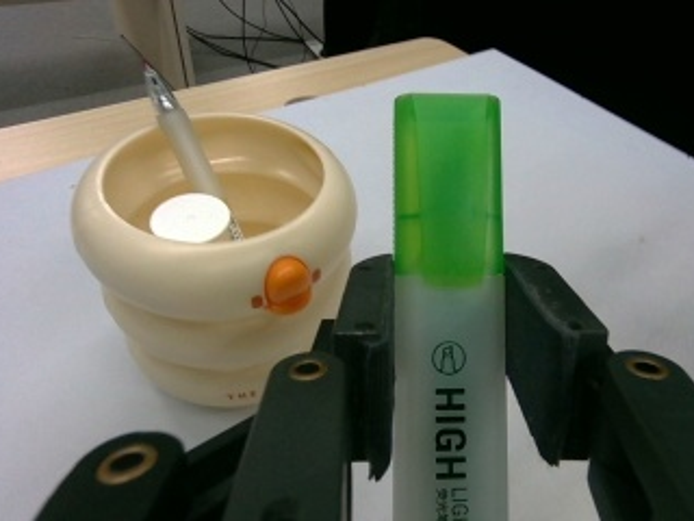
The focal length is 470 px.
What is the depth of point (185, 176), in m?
0.192
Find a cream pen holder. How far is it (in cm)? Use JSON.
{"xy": [220, 307], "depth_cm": 15.6}
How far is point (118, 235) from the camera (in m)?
0.152
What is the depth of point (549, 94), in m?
0.490
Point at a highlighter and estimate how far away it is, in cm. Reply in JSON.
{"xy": [450, 287], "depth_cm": 8.4}
